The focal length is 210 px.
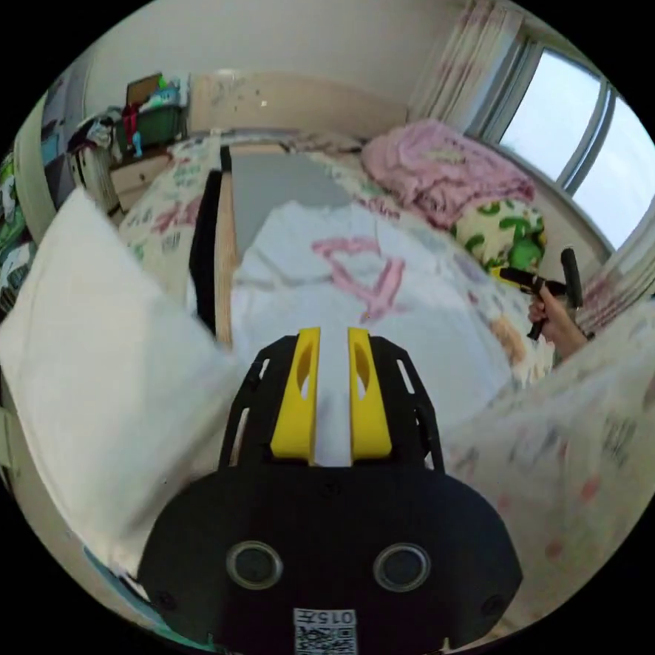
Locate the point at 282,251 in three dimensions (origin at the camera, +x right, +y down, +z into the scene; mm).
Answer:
(-142, -236, 616)

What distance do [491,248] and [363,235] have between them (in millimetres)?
801

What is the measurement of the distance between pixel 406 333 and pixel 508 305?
0.808 metres

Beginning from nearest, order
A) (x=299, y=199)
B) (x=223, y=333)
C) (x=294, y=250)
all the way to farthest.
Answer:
(x=223, y=333) → (x=294, y=250) → (x=299, y=199)

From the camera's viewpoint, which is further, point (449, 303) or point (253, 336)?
point (449, 303)

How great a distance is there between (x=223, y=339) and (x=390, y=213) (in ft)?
3.384

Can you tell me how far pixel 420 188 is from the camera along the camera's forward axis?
40.60 inches

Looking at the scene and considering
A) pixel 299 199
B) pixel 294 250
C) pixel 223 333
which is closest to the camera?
pixel 223 333

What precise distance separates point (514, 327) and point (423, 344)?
656 mm

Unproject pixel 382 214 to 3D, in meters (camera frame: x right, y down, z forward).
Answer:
(0.281, -0.580, 0.956)

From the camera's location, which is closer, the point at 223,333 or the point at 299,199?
the point at 223,333

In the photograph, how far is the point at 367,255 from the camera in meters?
0.707

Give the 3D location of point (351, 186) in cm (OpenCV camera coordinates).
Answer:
(14.5, -87.6, 111.8)

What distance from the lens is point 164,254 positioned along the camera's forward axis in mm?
542

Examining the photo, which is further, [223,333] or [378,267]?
[378,267]

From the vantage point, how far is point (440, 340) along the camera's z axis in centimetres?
58.3

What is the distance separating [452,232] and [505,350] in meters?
0.828

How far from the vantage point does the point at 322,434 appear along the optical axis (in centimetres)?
38.8

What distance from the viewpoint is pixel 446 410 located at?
0.467 meters

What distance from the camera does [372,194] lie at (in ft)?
3.696

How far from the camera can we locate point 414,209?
1.104 meters

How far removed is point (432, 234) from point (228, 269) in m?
1.047

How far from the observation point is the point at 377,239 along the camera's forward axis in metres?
0.784
